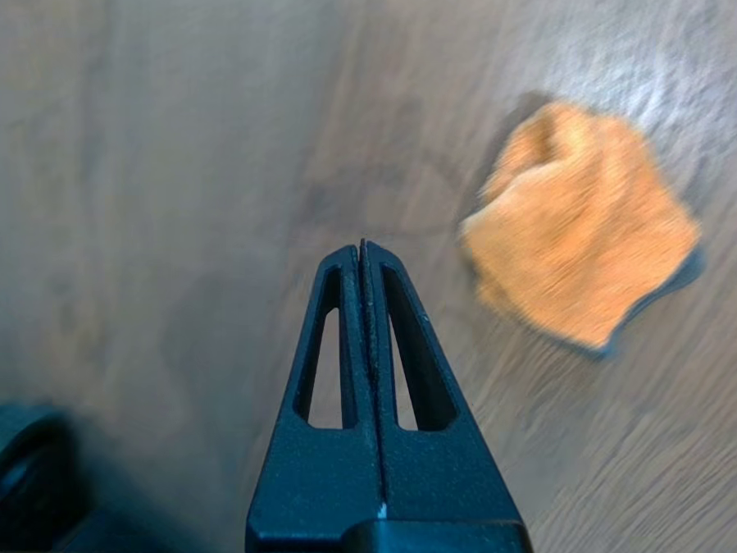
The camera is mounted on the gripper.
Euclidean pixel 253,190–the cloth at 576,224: 8 inches
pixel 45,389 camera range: 19 inches
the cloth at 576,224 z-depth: 12 inches
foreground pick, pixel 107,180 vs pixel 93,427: pixel 107,180
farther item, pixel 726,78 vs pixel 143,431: pixel 143,431
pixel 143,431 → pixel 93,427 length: 2 inches
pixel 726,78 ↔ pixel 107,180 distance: 16 inches
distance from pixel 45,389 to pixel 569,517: 19 inches
